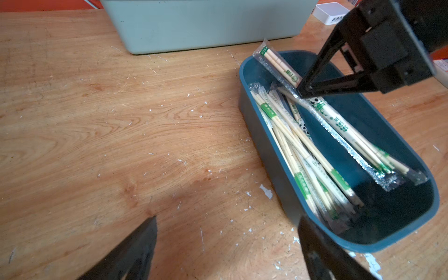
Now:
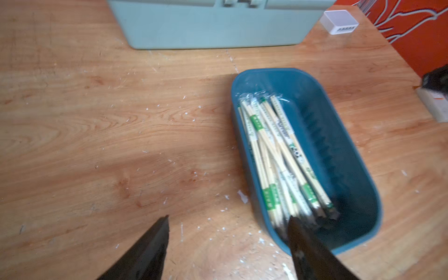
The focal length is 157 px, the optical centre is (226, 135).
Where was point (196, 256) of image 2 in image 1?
[222, 268]
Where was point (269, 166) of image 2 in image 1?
[290, 154]
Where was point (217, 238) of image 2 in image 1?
[245, 242]
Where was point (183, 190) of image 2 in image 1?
[198, 191]
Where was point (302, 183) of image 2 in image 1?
[330, 169]
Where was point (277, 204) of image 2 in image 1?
[308, 194]
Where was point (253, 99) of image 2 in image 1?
[261, 89]
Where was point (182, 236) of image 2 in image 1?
[203, 244]
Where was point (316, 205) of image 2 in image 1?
[350, 192]
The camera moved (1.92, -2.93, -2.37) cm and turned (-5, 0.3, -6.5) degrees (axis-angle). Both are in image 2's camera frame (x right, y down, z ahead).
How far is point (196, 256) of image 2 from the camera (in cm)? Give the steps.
In image 1: (222, 268)
Lens distortion: small, but non-square pixels can throw off triangulation
Depth ~ 19.4 cm
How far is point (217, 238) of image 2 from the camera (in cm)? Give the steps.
In image 1: (245, 242)
Lens distortion: small, but non-square pixels can throw off triangulation
Depth ~ 20.6 cm
